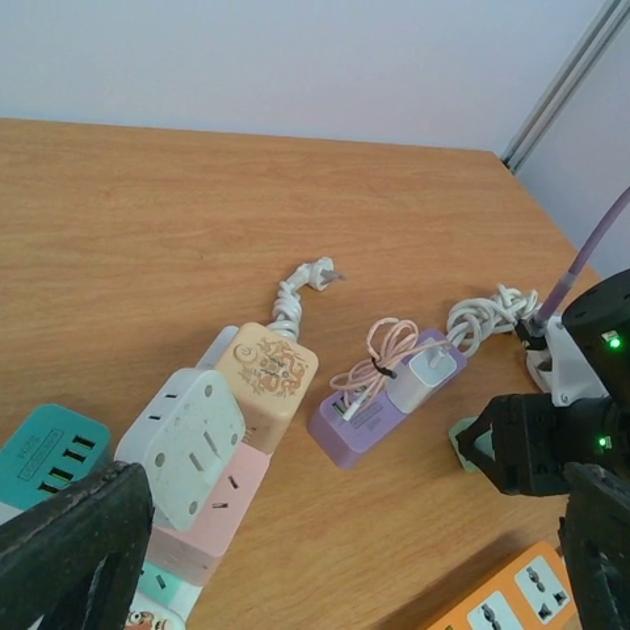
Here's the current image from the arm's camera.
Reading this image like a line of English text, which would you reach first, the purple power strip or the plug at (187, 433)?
The plug
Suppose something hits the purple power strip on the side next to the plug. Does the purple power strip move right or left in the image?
Right
